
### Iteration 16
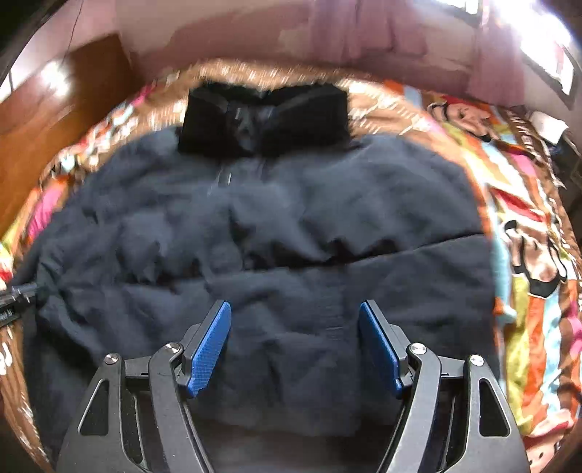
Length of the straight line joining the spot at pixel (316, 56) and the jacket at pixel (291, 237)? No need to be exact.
93 cm
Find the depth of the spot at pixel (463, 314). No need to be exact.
10 cm
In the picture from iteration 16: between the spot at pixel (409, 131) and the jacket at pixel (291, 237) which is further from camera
The spot at pixel (409, 131)

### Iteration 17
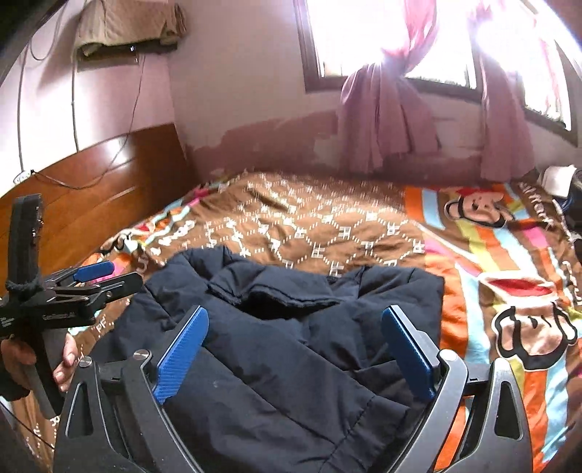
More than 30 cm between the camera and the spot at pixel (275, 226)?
Yes
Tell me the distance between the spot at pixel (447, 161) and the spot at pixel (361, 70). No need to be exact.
59 cm

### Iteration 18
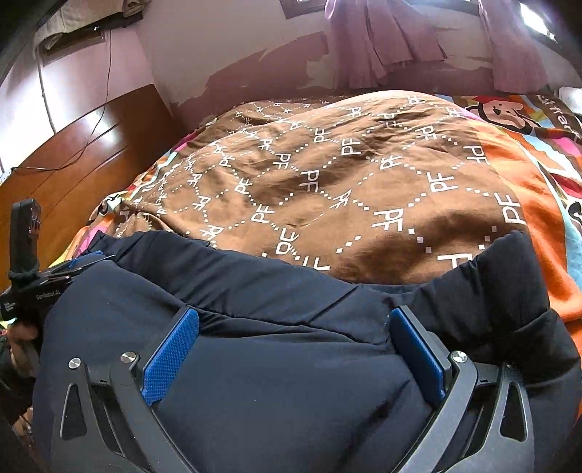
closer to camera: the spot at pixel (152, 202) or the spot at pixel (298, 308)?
The spot at pixel (298, 308)
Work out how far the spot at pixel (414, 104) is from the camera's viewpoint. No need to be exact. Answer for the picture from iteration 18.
25 cm
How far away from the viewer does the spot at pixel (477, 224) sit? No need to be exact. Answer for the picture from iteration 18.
12 cm
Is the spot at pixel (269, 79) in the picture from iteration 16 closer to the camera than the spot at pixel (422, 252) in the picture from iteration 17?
No
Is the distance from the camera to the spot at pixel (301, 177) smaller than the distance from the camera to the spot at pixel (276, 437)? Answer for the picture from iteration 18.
No
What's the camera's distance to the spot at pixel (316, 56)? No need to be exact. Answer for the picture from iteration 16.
67 cm
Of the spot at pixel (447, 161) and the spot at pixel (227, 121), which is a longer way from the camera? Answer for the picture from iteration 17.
The spot at pixel (227, 121)
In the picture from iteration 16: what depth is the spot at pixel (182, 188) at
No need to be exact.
23 cm
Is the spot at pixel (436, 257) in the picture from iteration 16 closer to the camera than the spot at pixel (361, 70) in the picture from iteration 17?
Yes
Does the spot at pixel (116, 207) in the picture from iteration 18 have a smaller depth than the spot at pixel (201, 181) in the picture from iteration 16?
No
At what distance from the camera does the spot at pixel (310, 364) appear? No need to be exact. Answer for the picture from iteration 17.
22 cm
